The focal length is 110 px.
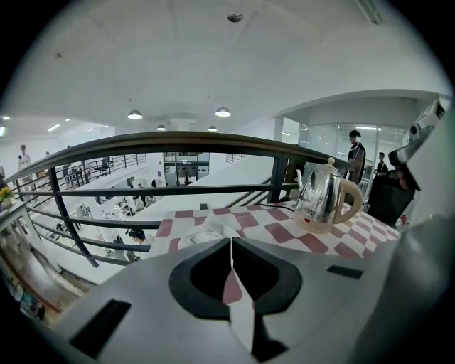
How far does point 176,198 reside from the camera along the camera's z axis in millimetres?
1783

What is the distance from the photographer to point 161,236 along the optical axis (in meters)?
0.243

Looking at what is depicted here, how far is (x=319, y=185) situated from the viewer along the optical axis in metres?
0.272

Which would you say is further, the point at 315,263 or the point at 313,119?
the point at 313,119

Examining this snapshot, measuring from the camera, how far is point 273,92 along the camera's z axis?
2.270 metres

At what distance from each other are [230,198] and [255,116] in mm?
3093

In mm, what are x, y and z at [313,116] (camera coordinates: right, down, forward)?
(2582, -2070, 2443)

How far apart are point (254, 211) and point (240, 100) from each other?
4666mm

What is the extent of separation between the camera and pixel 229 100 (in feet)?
11.741

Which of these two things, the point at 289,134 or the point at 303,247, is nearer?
the point at 303,247

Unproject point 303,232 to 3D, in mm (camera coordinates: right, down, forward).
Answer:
(239, 155, 286)

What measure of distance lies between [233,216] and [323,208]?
297 millimetres

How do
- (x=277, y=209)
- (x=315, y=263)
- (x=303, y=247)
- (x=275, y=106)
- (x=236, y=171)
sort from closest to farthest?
(x=315, y=263)
(x=303, y=247)
(x=277, y=209)
(x=236, y=171)
(x=275, y=106)

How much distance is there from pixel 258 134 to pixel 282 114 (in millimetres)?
1172

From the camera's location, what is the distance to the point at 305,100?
1.596 meters

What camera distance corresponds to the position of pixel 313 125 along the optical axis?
3.030 meters

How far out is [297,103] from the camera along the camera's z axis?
5.938ft
